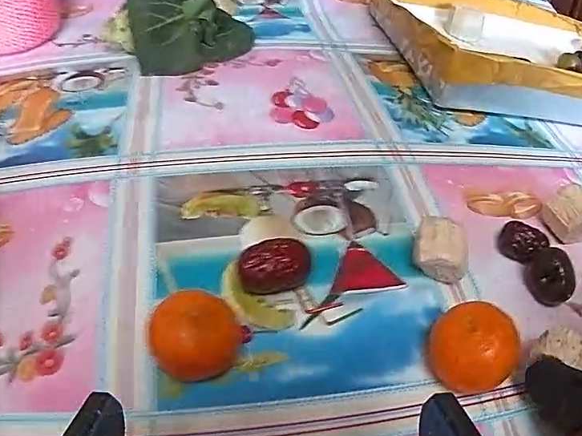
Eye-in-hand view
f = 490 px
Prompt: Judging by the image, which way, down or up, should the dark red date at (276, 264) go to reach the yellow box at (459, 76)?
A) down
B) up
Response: B

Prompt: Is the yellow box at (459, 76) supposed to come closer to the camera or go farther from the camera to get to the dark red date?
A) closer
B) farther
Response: A

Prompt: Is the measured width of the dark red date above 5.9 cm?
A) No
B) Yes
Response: A

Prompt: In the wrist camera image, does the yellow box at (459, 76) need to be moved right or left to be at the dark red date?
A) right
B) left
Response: B

